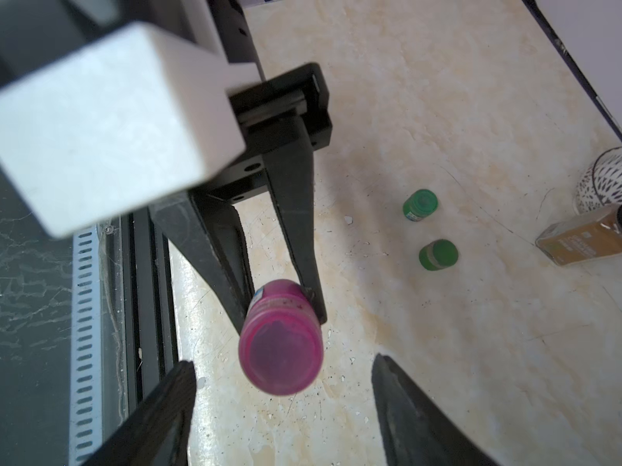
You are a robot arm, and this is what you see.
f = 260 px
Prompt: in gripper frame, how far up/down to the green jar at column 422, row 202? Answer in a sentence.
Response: The gripper's vertical error to the green jar at column 422, row 202, expressed in its own frame, is 43 mm down.

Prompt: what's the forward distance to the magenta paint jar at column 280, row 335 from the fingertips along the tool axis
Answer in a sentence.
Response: The along-axis distance from the fingertips to the magenta paint jar at column 280, row 335 works out to 8 mm.

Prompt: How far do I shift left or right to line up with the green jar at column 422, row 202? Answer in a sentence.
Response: Laterally, the green jar at column 422, row 202 lies away from the gripper tips by 183 mm to the right.

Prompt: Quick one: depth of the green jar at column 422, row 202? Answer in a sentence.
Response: The distance from the camera to the green jar at column 422, row 202 comes out to 346 mm.

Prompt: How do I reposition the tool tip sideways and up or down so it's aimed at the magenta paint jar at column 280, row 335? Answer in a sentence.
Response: In the plane normal to the approach direction, the tool must move to align with the magenta paint jar at column 280, row 335 by 2 mm to the left and 9 mm up.

